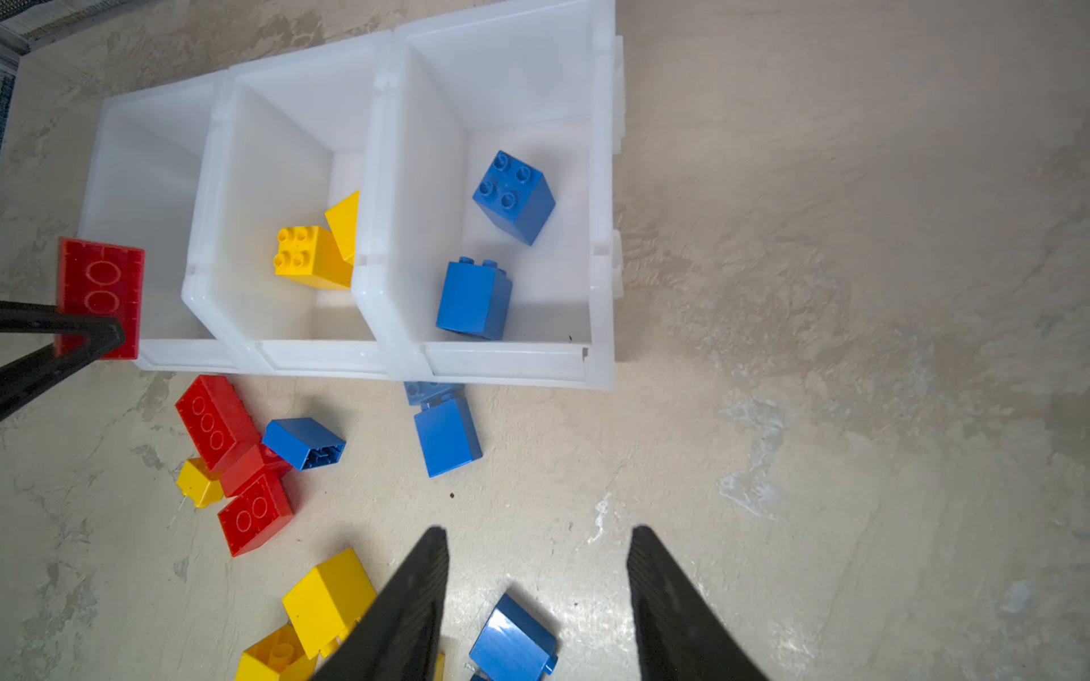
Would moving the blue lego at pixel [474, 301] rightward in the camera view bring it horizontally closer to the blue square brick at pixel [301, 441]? no
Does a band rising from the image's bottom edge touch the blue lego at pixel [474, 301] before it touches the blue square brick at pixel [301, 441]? no
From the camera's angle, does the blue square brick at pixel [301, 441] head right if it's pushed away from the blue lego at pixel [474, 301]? no
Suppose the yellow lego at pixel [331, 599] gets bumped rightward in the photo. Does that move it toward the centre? yes
